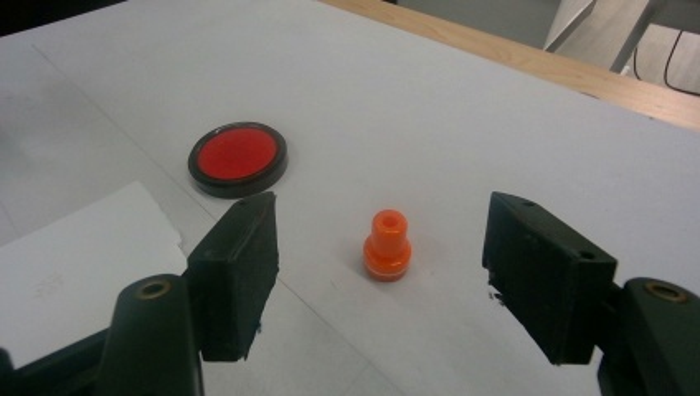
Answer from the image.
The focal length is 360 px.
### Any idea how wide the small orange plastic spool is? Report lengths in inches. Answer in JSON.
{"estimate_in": 1.0}

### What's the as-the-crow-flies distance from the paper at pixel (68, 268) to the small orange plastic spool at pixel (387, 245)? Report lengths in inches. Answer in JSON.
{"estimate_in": 7.4}

